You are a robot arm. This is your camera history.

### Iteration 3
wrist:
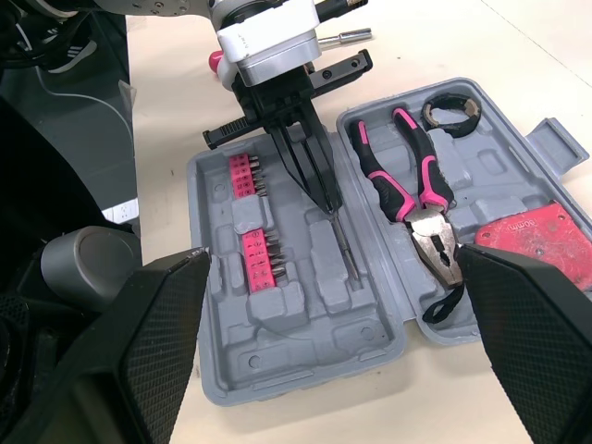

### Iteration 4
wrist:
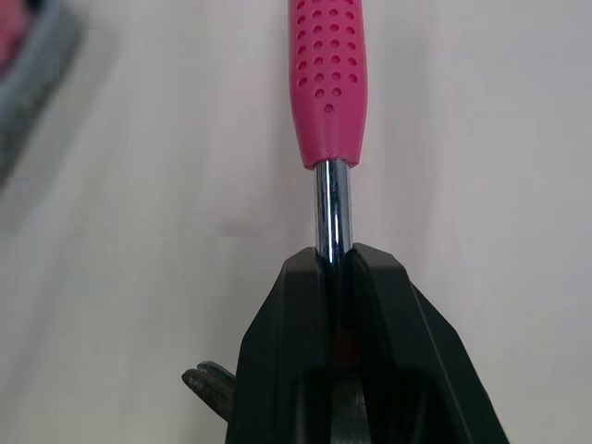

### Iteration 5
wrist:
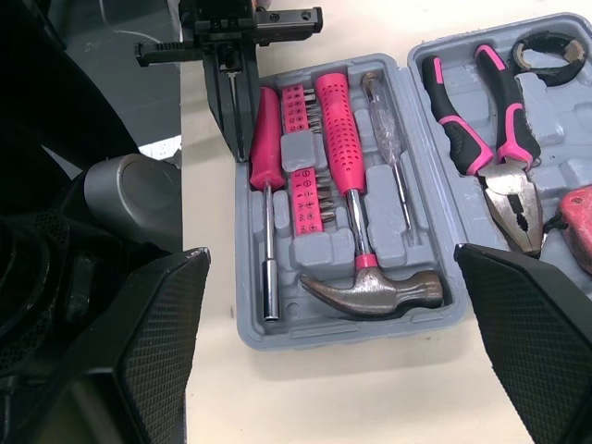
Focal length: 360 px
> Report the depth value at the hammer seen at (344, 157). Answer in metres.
0.231 m
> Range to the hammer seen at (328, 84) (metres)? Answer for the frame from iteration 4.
0.097 m
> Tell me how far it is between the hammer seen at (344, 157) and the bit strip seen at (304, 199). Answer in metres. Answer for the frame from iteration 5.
0.038 m
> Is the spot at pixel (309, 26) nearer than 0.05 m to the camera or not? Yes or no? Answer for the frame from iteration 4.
no
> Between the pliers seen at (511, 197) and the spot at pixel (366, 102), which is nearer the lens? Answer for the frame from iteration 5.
the pliers seen at (511, 197)
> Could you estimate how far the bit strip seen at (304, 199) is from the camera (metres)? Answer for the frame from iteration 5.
0.225 m
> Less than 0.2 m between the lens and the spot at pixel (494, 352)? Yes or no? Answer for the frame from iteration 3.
yes
